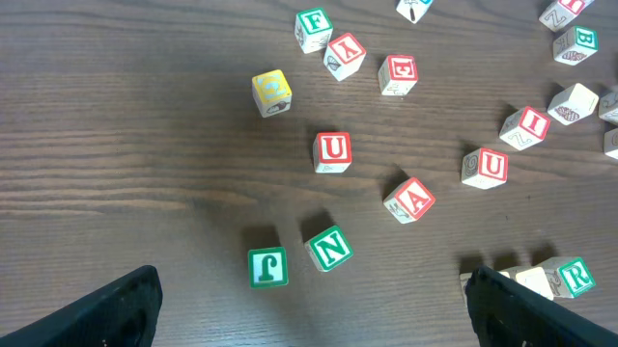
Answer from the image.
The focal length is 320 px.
In the real world, how wide is the yellow-faced cube at column 271, row 87? Report lengths in centimeters.
=> 3.5 cm
The green block at column 266, row 258 less wide than 5 cm? Return a boolean.
=> true
Depth-wise, which is further back, the yellow-faced cube at column 271, row 87 or the green block at column 266, row 258?
=> the yellow-faced cube
